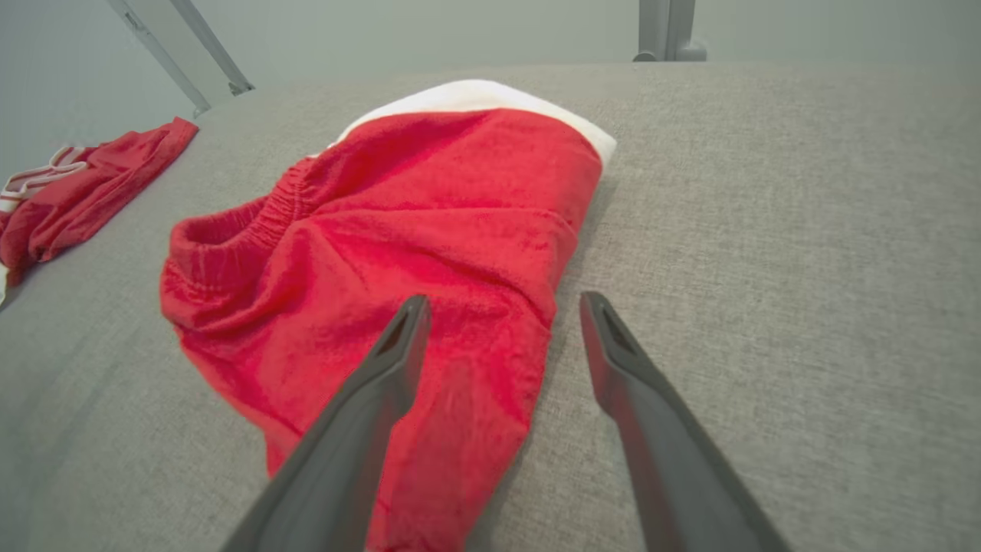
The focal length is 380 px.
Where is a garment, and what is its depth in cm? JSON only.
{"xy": [434, 208], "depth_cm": 13.9}
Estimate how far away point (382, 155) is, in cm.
15.7
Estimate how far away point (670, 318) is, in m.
0.14
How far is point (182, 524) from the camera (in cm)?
14.4
